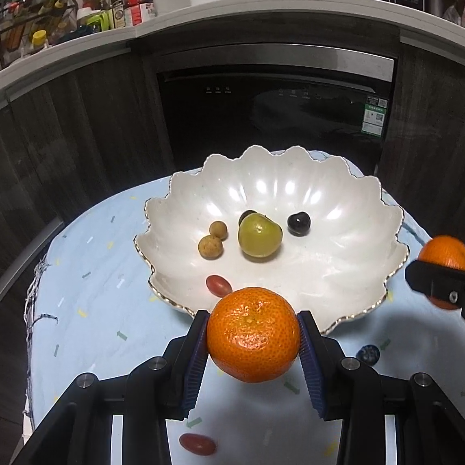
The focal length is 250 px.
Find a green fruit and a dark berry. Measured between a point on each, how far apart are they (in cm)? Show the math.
Green fruit: pixel (259, 236), depth ≈ 25.7 cm
Dark berry: pixel (298, 222), depth ≈ 29.2 cm
Offset in the image plane ≈ 5.2 cm
Depth offset = 29.2 - 25.7 = 3.5 cm
Straight-line distance = √(offset in the image plane² + depth offset²) = √(5.2² + 3.5²) = 6.3 cm
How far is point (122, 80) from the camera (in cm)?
47.7
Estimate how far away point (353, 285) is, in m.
0.24
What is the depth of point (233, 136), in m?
0.59
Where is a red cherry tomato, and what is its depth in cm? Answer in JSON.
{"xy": [218, 284], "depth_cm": 24.6}
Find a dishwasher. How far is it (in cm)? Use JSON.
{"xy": [276, 110], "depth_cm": 49.2}
